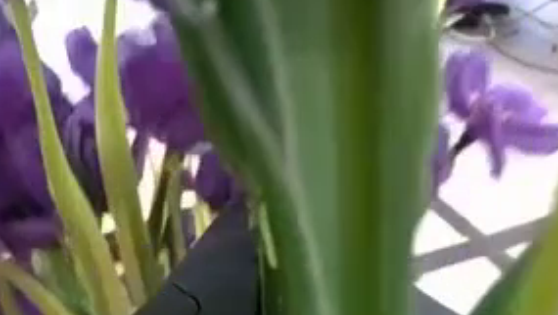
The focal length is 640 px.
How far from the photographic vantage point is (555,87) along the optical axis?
9.154 feet

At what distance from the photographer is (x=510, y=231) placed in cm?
198.2

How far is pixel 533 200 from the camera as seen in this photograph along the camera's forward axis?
7.002 feet

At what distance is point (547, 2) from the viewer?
3560 millimetres

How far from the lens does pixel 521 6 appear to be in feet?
11.559

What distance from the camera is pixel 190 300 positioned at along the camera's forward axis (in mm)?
70

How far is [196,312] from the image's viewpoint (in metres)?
0.067

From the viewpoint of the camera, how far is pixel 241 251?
8.5 centimetres
